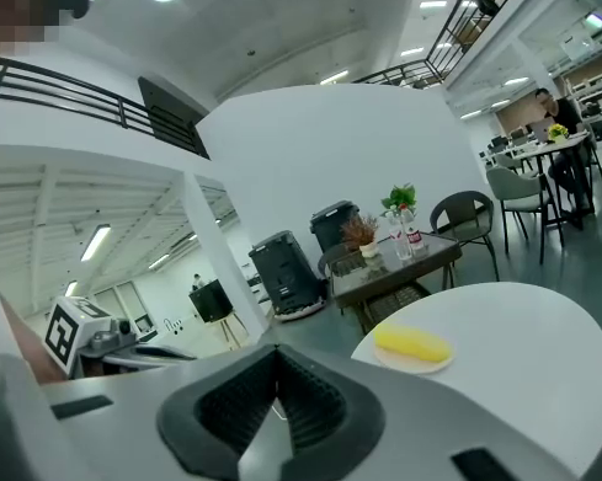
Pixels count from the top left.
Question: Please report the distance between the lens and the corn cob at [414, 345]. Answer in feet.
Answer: 1.0 ft.

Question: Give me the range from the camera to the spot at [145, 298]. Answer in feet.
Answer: 17.9 ft.

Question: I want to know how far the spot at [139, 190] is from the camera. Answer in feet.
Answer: 6.9 ft.

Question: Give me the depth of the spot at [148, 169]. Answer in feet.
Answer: 5.3 ft.

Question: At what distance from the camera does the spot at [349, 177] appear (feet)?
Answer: 8.6 ft.

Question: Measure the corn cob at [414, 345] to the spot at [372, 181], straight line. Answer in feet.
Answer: 8.6 ft.

